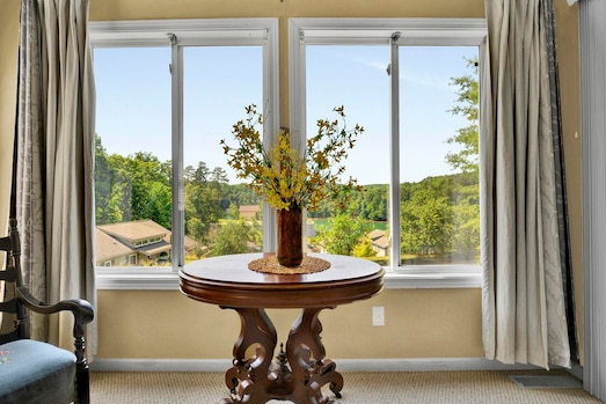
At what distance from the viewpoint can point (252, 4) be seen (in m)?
2.58

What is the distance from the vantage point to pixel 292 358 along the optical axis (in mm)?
1859

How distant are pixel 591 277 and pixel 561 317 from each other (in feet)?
0.92

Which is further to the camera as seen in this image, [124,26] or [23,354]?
[124,26]

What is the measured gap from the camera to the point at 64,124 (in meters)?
2.39

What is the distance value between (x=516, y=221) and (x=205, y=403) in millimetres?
2002

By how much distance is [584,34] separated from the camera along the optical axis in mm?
2435

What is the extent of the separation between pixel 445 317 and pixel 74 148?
7.98 ft

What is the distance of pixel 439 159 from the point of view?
278 cm

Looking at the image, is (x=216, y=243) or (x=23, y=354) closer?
(x=23, y=354)

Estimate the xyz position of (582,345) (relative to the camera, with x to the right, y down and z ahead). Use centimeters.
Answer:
(163, 84, 259)

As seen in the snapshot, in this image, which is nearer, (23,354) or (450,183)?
(23,354)

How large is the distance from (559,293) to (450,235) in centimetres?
66

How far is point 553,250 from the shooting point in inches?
97.5

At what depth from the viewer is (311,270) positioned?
1.85 meters

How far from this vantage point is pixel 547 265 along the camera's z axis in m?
2.49

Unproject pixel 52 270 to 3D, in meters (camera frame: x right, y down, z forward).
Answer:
(-1.43, 0.39, 2.40)

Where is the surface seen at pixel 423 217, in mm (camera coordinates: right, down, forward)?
(775, 96, 2793)

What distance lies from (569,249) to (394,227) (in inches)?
39.3

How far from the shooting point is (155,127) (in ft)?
8.92

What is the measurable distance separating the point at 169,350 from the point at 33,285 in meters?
0.87
